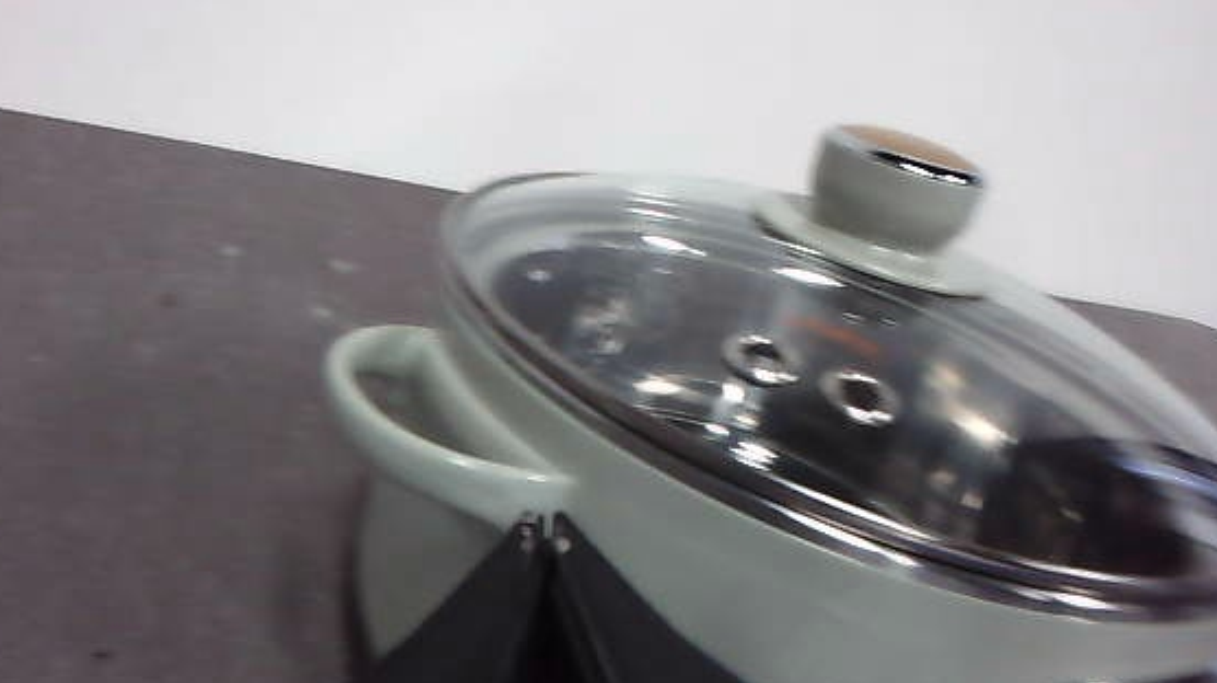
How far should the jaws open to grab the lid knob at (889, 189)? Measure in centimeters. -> Best guess: 4.3 cm.
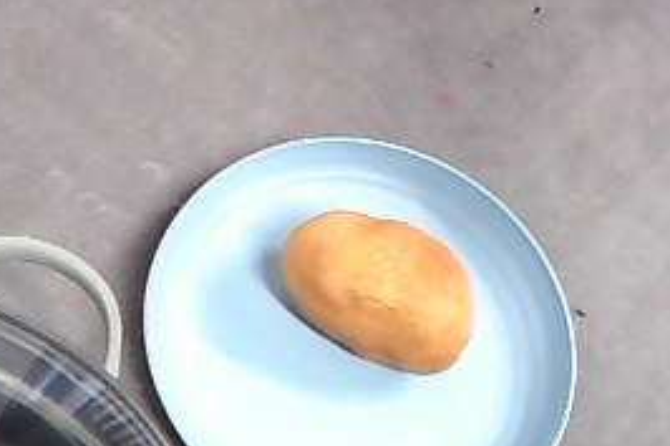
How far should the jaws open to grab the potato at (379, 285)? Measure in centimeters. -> Best guess: 6.0 cm.
